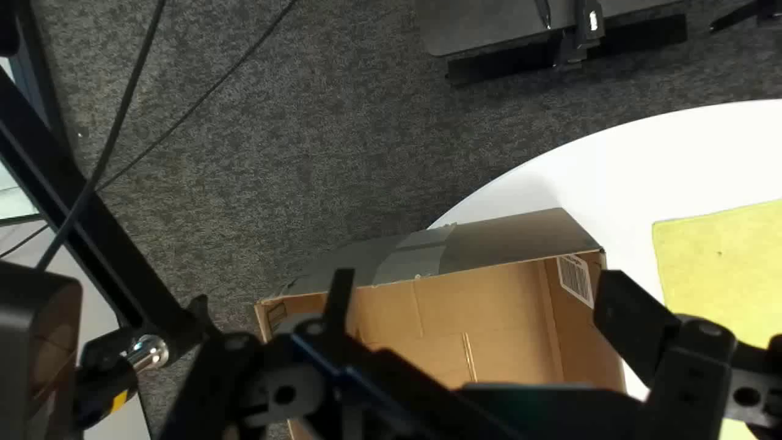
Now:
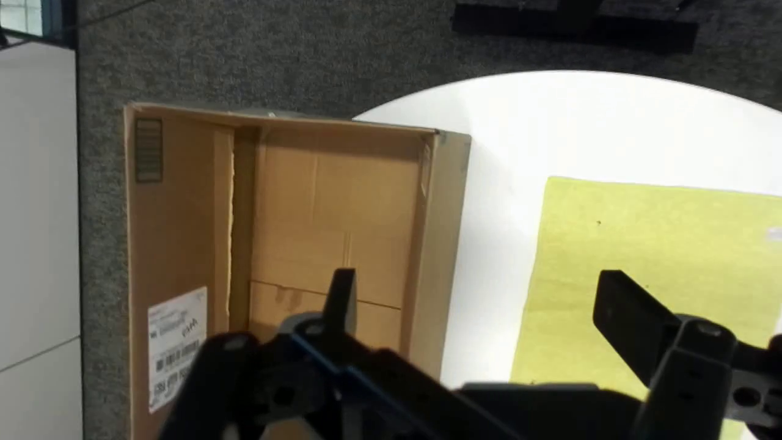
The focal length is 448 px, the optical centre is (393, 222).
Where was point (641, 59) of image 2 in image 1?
[638, 58]
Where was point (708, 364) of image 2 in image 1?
on the gripper
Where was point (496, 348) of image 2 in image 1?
hidden
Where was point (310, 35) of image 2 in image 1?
[313, 129]
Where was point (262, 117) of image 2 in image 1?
[407, 281]
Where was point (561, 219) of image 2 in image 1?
[679, 260]
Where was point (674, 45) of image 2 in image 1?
[666, 37]
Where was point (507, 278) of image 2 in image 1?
hidden
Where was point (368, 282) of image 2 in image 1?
[497, 376]
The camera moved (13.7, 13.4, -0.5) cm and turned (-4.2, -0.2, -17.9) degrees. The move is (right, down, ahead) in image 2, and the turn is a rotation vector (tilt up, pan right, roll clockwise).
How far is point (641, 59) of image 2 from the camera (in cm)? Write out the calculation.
Match in image 1: (638, 58)
Lens distortion: small
Without the rotation = (638, 58) rotated by (4.2, 0.2, 17.9) degrees = (691, 107)
Disparity in x = 691 - 641 = 50 px
Pixels from centre = 691 - 393 = 298 px
Depth = (focal length * move right - pixels from centre * move ahead) / disparity = (448 * 13.7 - 298 * (-0.5)) / 50 = (6137.6 - (-149)) / 50 = 6286.6 / 50 = 125.7 cm
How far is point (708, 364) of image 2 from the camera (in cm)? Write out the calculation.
Match in image 1: it moves with the camera, so can't triangulate
Depth ≈ 9.4 cm
